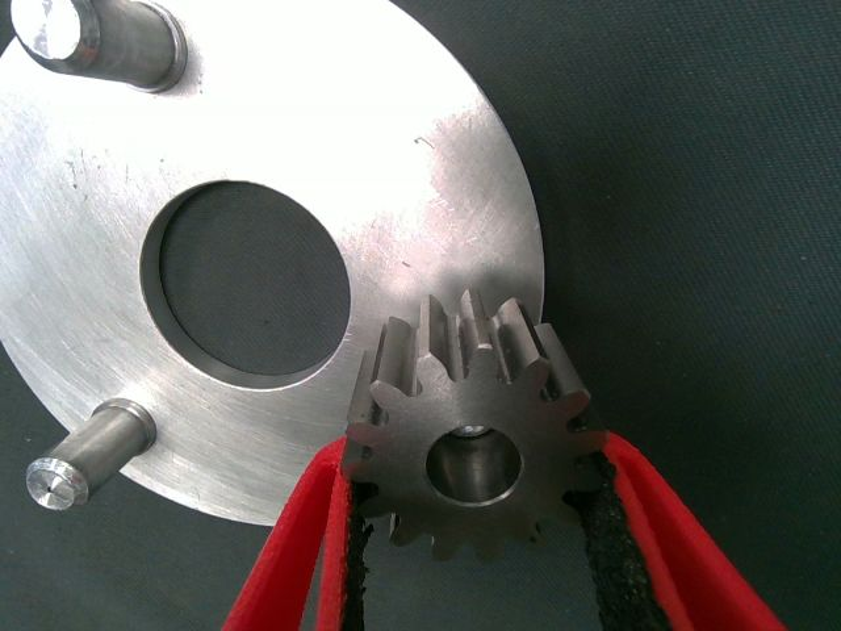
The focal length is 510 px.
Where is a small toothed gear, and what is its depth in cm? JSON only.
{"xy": [471, 454], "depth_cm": 8.7}
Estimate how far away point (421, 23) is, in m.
0.100
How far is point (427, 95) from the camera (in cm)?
10.0
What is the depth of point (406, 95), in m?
0.100
